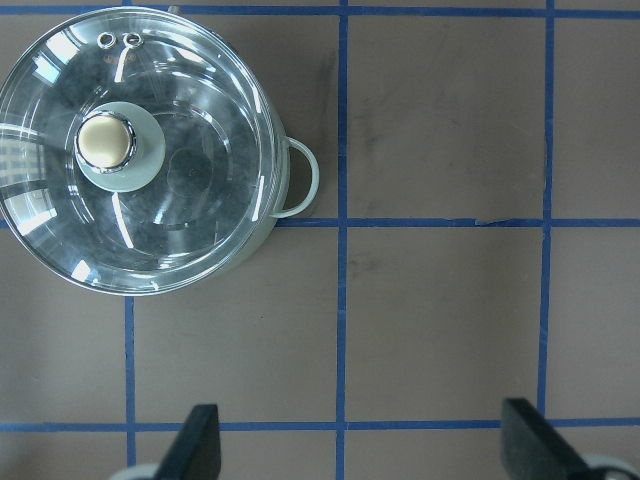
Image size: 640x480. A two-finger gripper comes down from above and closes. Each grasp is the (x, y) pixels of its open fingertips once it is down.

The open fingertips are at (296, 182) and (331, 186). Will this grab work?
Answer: Yes

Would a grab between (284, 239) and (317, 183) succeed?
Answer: No

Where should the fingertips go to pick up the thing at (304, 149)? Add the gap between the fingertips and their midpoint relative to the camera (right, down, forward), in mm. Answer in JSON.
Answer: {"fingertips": [[307, 138], [308, 218]], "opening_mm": 76, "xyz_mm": [-17, -55, 439]}

